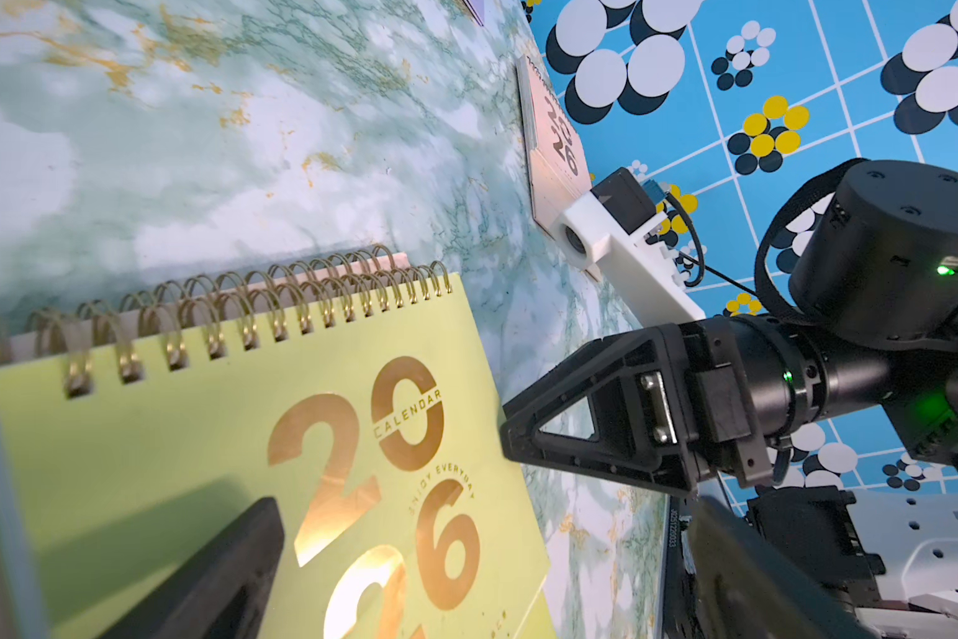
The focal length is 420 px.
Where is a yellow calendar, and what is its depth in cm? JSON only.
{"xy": [331, 410], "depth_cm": 12.5}
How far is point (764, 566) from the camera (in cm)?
7.3
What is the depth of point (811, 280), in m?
0.197
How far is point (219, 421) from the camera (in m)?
0.100
